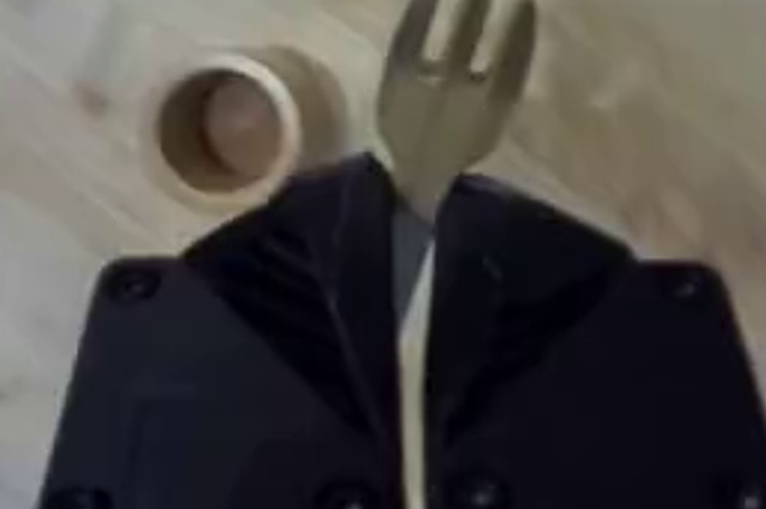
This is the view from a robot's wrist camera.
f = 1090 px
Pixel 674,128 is 0.00 meters above the work surface.
